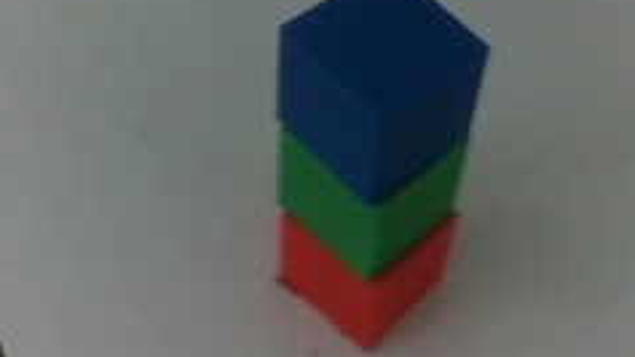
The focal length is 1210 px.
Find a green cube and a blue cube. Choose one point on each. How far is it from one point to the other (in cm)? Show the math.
Green cube: at (368, 232), depth ~ 43.0 cm
Blue cube: at (381, 60), depth ~ 38.9 cm
Difference across the image ~ 6.0 cm
Depth difference = 43.0 - 38.9 = 4.1 cm
Distance = sqrt(difference across the image**2 + depth difference**2) = sqrt(6.0**2 + 4.1**2) = 7.3 cm
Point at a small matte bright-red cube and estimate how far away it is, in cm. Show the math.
Pixel: (363, 304)
Edges: (282, 282), (438, 280)
Size in the image = sqrt((438 - 282)**2 + (282 - 280)**2) = 156 px
Physical size ~ 6.4 cm
Distance from the camera = focal length * physical size / size in the image = 1210 * 6.4 / 156 = 49.6 cm
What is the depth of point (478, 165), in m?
0.55
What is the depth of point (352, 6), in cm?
40.2
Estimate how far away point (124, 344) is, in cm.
48.9
